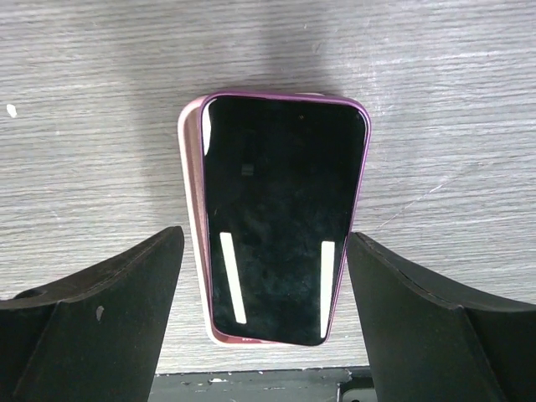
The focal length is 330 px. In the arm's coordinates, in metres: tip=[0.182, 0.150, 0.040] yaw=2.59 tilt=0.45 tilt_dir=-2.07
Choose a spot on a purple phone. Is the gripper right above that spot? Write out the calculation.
Purple phone: pixel (283, 155)
Spot straight below the gripper: (264, 229)
Error right in the image ~ 0.008 m
Error up in the image ~ 0.038 m
Image right, in the arm's axes = (cos(yaw), sin(yaw)) = (cos(2.59), sin(2.59)) = (-0.852, 0.524)
Image up, in the arm's axes = (-sin(yaw), cos(yaw)) = (-0.524, -0.852)
Move = error right * image right + error up * image up = 0.008 * (-0.852, 0.524) + 0.038 * (-0.524, -0.852) = (-0.027, -0.028) m
New position = tip + move = (0.182, 0.150) + (-0.027, -0.028) = (0.155, 0.122) m
Distance to move = sqrt((-0.027)**2 + (-0.028)**2) = 0.039 m
Lined up (within 0.02 m)? 0.039 >= 0.02, so no
